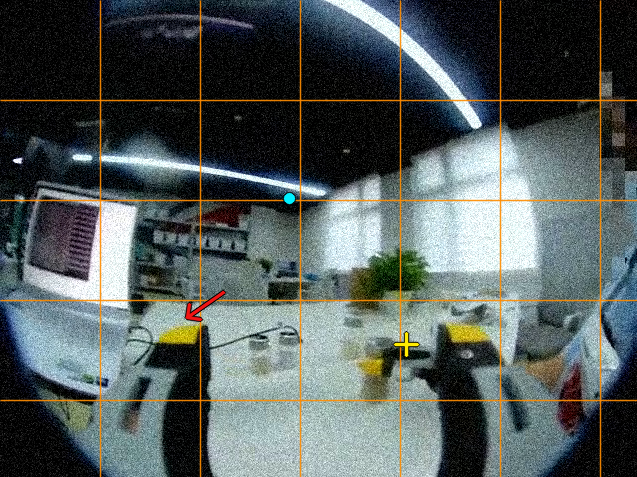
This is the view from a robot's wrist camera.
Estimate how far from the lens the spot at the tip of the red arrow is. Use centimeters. About 68.2 cm
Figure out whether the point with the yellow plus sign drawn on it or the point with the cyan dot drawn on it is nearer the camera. The point with the yellow plus sign drawn on it
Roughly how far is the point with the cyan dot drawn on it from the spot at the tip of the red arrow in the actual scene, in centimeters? About 518.3 cm
